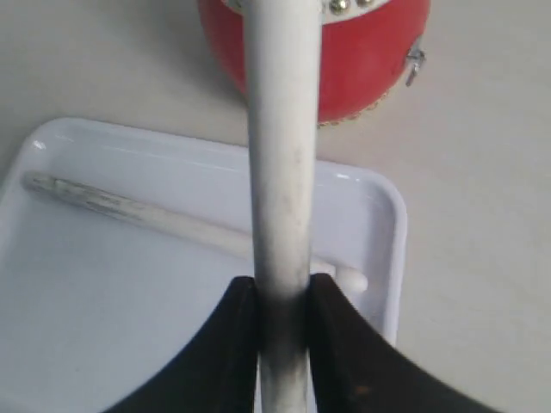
Q1. Estimate the camera's range to the spot at (523,380).
A1. I'd estimate 22.0 centimetres.

Q2. Estimate the camera's range to the spot at (242,169).
A2. I'd estimate 28.5 centimetres.

Q3. Estimate the camera's range to the spot at (408,72).
A3. I'd estimate 30.5 centimetres.

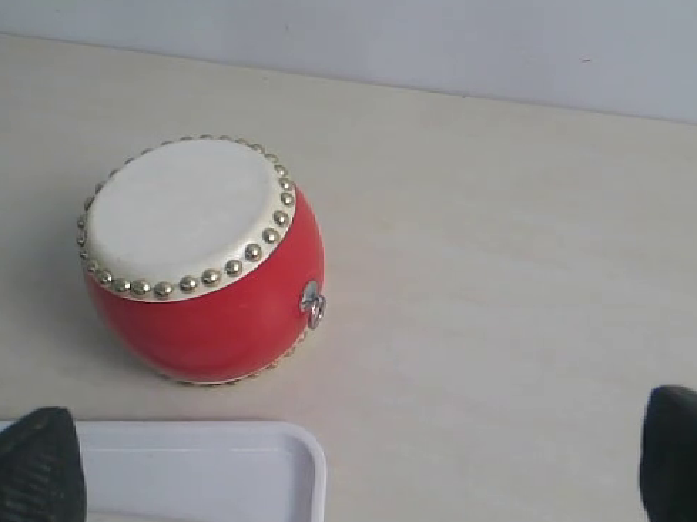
Q4. Estimate the camera's range to the spot at (401,414).
A4. I'd estimate 40.9 centimetres.

Q5. Estimate the camera's range to the spot at (26,291).
A5. I'd estimate 50.7 centimetres.

Q6. Estimate the camera's range to the spot at (43,344).
A6. I'd estimate 47.4 centimetres.

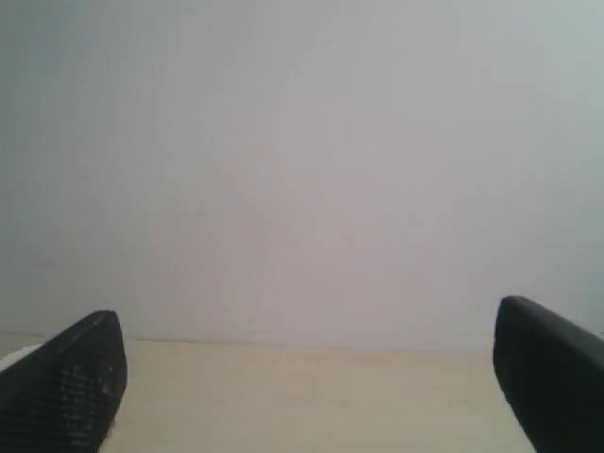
Q7. Estimate the camera's range to the spot at (130,196).
A7. I'd estimate 72.4 centimetres.

Q8. Estimate the camera's range to the spot at (219,238).
A8. I'd estimate 73.1 centimetres.

Q9. Estimate the camera's range to the spot at (384,288).
A9. I'd estimate 73.5 centimetres.

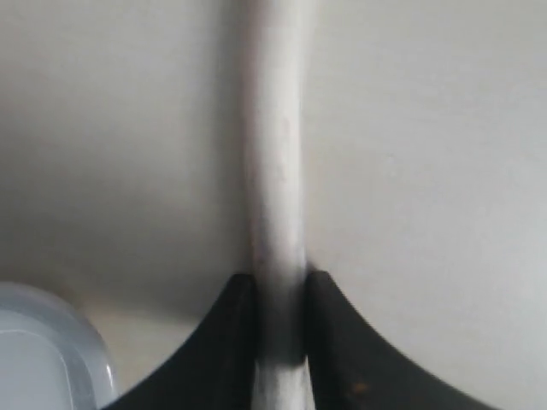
Q10. Estimate the camera's range to the spot at (508,254).
A10. I'd estimate 12.0 centimetres.

Q11. Estimate the camera's range to the spot at (476,147).
A11. I'd estimate 11.3 centimetres.

Q12. Estimate the camera's range to the spot at (373,389).
A12. I'd estimate 6.5 centimetres.

